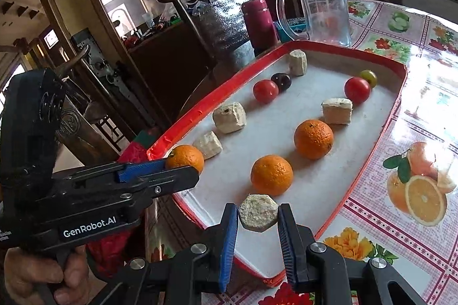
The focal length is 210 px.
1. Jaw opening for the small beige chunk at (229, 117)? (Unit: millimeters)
37 mm
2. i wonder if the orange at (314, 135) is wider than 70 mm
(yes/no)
no
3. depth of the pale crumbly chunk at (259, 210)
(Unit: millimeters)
115 mm
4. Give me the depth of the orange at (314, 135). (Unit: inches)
6.7 in
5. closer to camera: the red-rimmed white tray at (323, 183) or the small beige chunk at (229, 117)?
the red-rimmed white tray
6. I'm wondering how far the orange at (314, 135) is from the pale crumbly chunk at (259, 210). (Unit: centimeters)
8.7 cm
